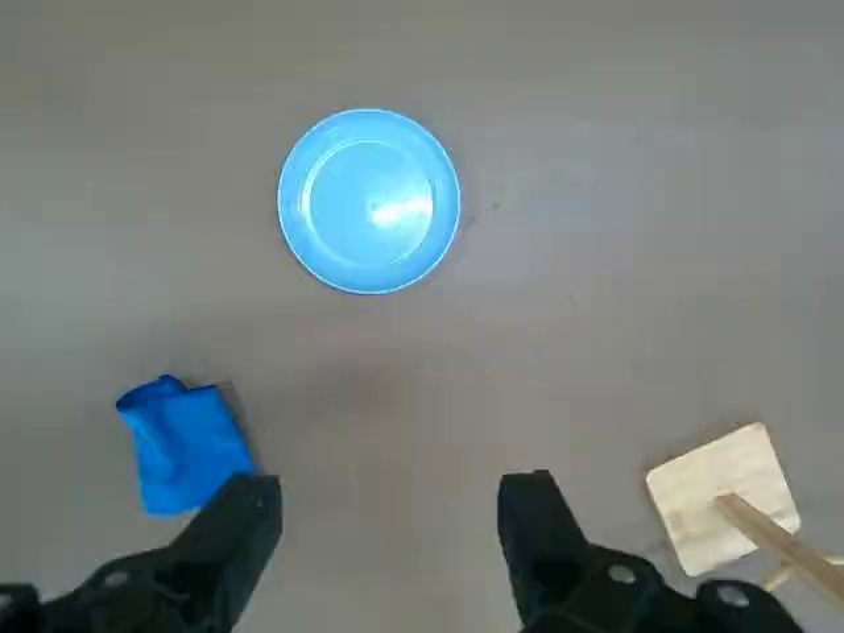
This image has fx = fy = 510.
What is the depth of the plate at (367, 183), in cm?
54.6
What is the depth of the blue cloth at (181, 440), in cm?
57.9
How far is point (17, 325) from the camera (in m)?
0.582
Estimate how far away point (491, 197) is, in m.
0.579
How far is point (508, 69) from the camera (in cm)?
56.0
